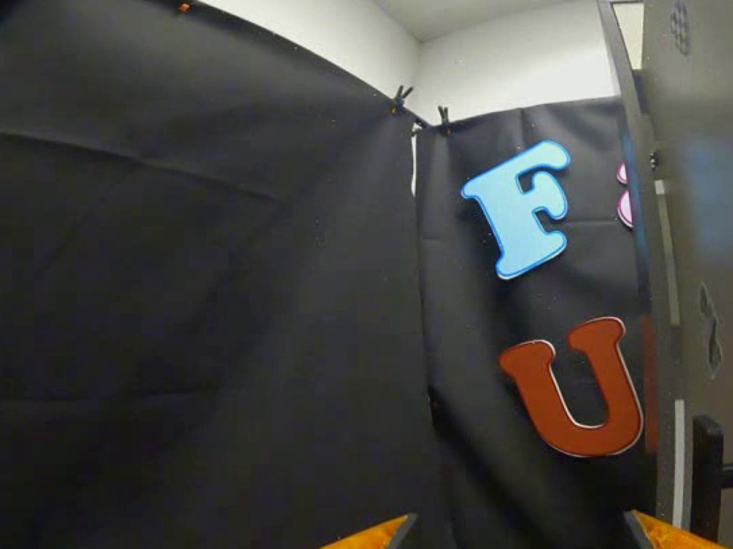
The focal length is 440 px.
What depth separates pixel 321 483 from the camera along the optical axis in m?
0.69

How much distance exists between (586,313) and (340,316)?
0.50 meters

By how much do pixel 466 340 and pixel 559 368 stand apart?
220 mm

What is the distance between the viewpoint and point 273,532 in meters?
0.60

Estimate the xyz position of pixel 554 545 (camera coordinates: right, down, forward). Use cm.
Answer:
(37.5, 71.0, 73.6)

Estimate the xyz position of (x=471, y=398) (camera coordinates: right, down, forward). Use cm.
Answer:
(22.3, 31.1, 89.3)

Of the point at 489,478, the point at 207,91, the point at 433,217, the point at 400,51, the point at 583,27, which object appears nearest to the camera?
the point at 207,91

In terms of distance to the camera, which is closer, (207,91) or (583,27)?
(207,91)

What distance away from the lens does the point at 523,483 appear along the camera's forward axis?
80.6 centimetres

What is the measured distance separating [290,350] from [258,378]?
8.2cm

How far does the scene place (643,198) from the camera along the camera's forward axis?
0.977 feet

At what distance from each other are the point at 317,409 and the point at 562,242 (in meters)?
0.64

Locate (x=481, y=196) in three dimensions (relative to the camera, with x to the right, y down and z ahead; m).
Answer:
(0.264, -0.217, 0.996)

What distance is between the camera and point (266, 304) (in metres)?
0.72

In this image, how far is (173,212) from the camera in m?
0.63

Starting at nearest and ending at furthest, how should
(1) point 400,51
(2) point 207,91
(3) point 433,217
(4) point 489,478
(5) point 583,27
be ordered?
(2) point 207,91 < (4) point 489,478 < (3) point 433,217 < (5) point 583,27 < (1) point 400,51

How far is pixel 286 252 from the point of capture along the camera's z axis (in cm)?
76.3

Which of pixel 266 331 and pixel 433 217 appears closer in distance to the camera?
pixel 266 331

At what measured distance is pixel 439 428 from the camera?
0.91m

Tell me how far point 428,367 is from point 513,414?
22.7cm

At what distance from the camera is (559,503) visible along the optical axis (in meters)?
0.76

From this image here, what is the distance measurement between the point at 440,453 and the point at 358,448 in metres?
0.26

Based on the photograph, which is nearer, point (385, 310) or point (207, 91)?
point (207, 91)
